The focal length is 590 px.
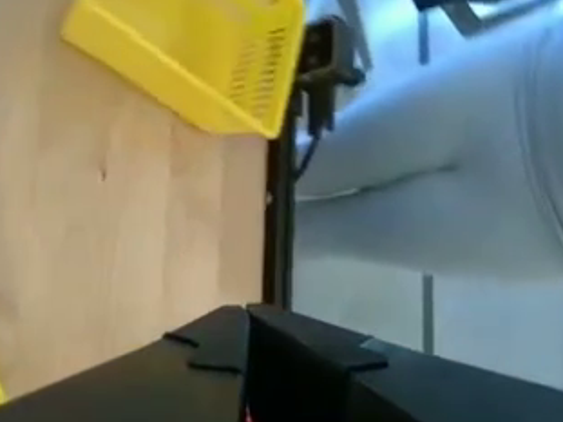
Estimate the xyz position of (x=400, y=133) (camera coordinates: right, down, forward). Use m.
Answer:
(0.156, -0.104, 0.827)

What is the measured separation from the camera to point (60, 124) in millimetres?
342

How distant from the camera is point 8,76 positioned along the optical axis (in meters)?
0.317

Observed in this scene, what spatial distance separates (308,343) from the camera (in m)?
0.076

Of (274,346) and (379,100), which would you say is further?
(379,100)

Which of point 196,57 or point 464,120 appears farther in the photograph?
point 464,120

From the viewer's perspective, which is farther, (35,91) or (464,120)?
(464,120)

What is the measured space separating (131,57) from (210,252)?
157 millimetres

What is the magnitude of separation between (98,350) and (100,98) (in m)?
0.161

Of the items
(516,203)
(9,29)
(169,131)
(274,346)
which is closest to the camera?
(274,346)

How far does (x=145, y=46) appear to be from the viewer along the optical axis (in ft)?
1.081

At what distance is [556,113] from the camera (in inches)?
27.67

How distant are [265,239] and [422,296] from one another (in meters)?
1.279

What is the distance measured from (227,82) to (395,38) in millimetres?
1437

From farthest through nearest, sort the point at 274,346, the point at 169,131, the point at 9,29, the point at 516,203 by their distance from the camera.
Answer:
1. the point at 516,203
2. the point at 169,131
3. the point at 9,29
4. the point at 274,346

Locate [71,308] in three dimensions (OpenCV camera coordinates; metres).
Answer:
(-0.127, 0.059, 0.339)

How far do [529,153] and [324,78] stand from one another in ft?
1.171

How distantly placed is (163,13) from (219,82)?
63 mm

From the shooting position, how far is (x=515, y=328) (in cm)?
192.5

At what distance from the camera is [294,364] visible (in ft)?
0.253

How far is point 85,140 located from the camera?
356mm

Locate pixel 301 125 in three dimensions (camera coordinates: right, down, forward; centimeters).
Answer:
(1.4, -7.0, 49.2)

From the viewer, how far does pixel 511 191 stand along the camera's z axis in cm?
75.3
